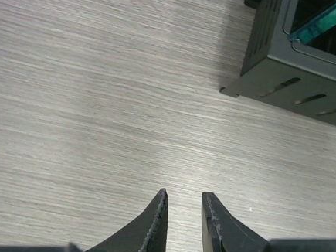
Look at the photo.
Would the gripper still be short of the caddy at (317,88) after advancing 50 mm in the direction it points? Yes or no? Yes
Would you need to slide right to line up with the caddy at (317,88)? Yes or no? Yes
